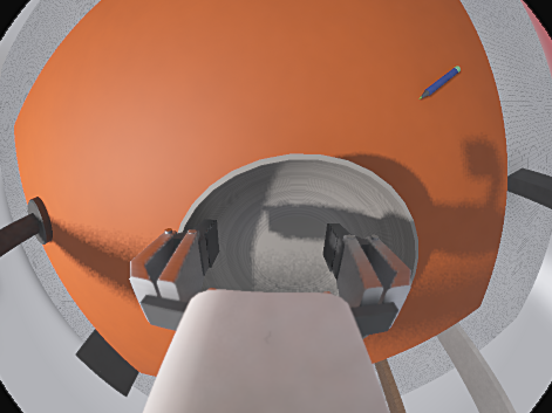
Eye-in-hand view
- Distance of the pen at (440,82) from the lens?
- 0.123 m.
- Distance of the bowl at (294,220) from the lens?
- 0.172 m.
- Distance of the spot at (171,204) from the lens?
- 0.175 m.
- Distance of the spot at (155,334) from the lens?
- 0.244 m.
